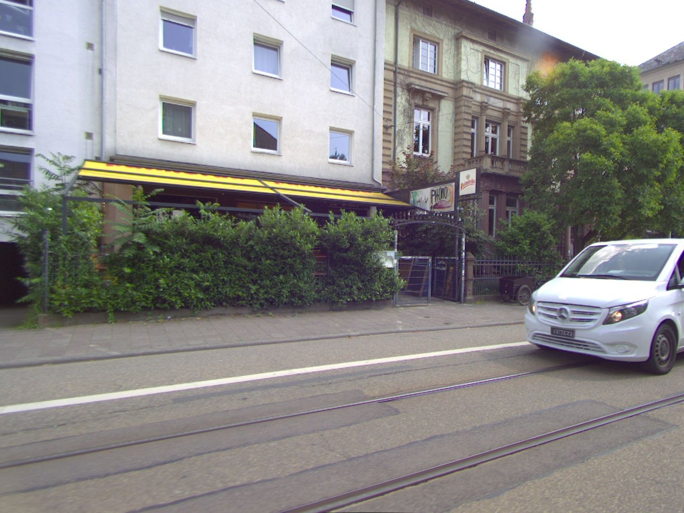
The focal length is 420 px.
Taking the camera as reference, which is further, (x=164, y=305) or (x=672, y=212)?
(x=672, y=212)

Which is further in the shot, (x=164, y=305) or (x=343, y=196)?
(x=343, y=196)

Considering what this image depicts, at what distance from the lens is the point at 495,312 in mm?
11597

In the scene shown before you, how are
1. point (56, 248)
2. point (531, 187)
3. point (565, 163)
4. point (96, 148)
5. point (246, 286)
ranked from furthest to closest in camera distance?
point (531, 187) > point (565, 163) > point (96, 148) > point (246, 286) > point (56, 248)

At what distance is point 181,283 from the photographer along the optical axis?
31.3 ft

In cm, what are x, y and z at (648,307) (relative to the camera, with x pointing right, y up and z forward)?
(435, -69, 571)

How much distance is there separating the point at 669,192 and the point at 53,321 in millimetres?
20904

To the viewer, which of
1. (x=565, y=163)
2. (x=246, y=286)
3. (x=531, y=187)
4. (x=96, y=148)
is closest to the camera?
(x=246, y=286)

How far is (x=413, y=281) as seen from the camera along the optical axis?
12440mm

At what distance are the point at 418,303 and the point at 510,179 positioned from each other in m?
10.9

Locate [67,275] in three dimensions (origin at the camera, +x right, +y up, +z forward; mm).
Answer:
(-5521, -361, 8864)

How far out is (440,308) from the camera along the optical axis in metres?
11.7

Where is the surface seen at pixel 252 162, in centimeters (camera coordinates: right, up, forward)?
(-334, 342, 1618)

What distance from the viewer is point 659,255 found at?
8693 mm

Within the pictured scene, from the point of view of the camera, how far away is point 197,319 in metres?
9.17

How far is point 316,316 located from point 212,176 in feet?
22.7

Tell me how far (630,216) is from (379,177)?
35.9ft

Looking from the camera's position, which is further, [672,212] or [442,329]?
[672,212]

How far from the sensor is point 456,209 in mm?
13993

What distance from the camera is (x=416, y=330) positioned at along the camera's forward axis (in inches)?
350

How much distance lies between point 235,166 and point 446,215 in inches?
314

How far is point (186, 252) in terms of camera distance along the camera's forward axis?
387 inches

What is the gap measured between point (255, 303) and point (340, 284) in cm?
233
